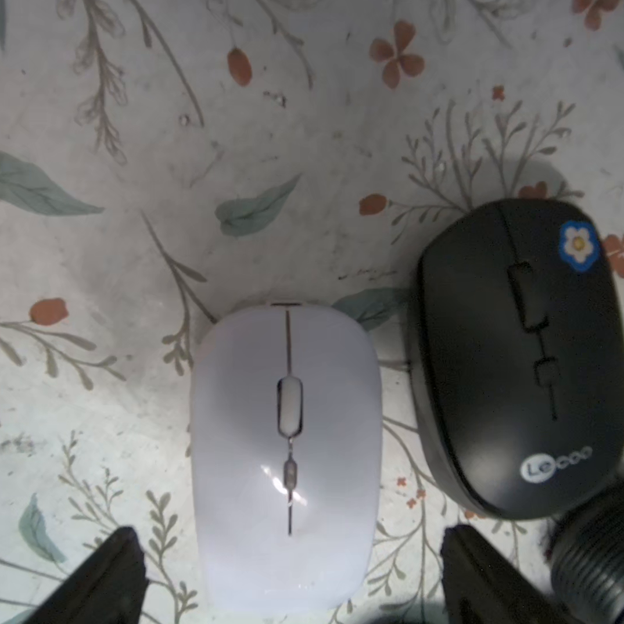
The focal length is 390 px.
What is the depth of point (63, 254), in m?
0.113
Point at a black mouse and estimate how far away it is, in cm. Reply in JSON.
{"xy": [516, 321], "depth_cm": 10.7}
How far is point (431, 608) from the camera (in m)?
0.168
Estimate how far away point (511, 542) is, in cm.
16.1
